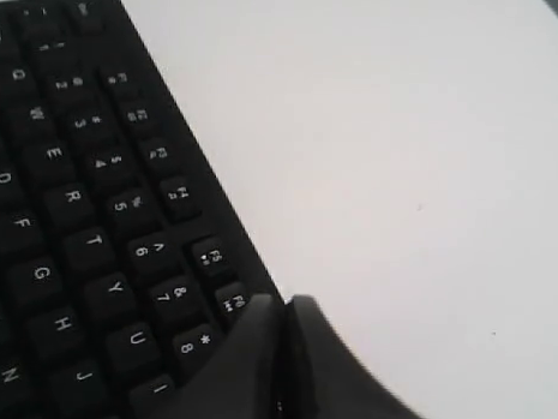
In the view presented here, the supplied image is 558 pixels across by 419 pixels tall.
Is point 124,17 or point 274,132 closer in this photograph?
point 124,17

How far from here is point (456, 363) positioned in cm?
25.8

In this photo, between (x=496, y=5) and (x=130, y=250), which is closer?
(x=130, y=250)

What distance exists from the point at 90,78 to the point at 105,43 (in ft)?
0.070

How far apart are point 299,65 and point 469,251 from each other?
12.9 centimetres

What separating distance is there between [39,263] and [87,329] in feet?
0.088

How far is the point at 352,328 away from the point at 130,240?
0.100 meters

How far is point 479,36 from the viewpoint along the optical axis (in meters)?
0.386

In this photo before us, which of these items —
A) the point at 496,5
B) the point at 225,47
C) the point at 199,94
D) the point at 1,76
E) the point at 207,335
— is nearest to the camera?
the point at 207,335

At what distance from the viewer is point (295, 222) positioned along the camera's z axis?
0.264 m

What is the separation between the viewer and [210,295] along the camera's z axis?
20.8 centimetres

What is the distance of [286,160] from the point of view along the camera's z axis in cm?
27.9

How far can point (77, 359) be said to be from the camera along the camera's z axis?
0.185m

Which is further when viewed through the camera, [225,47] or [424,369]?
[225,47]

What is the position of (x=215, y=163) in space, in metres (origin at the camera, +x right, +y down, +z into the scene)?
(-0.028, -0.020, 0.264)

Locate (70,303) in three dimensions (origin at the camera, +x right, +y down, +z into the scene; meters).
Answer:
(-0.068, 0.030, 0.193)

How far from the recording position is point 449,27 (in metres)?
0.380

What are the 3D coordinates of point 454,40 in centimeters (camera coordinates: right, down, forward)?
(11.0, -10.7, 37.4)

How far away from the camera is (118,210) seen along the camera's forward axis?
211 mm

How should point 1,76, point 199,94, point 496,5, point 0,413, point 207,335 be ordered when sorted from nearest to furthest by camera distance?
point 0,413, point 207,335, point 1,76, point 199,94, point 496,5

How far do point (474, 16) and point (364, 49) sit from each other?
107mm

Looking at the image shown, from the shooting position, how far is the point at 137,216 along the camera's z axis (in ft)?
0.699

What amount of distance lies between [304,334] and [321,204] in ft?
0.584
